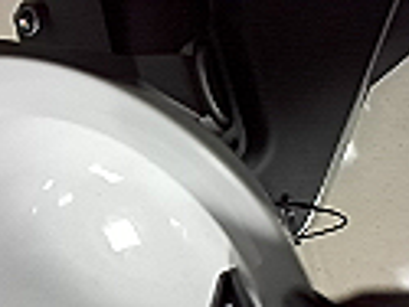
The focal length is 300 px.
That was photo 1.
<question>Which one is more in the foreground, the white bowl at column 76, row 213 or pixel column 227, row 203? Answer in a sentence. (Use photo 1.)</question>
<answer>In the depth comparison of the white bowl at column 76, row 213 and pixel column 227, row 203, the closer one is pixel column 227, row 203.</answer>
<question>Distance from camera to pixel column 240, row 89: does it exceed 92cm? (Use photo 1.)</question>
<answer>No</answer>
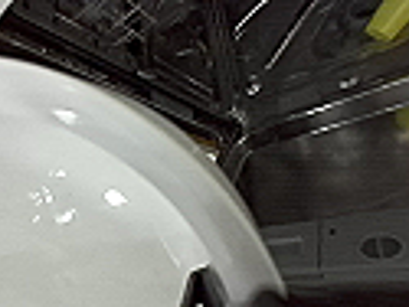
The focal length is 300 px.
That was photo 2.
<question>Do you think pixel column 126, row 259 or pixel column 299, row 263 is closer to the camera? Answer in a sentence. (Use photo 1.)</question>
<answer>Between pixel column 299, row 263 and pixel column 126, row 259, the nearer to the camera turns out to be pixel column 299, row 263.</answer>
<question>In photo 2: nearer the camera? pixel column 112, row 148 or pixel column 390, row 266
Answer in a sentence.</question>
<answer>From the camera's viewpoint, the closer of pixel column 112, row 148 and pixel column 390, row 266 is pixel column 112, row 148.</answer>
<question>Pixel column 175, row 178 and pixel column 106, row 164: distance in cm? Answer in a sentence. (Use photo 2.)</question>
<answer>The distance of pixel column 175, row 178 from pixel column 106, row 164 is about 4.0cm.</answer>
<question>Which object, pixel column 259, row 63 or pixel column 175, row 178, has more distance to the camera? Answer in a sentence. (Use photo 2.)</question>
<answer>Between pixel column 259, row 63 and pixel column 175, row 178, the one lying at greater depth is pixel column 259, row 63.</answer>
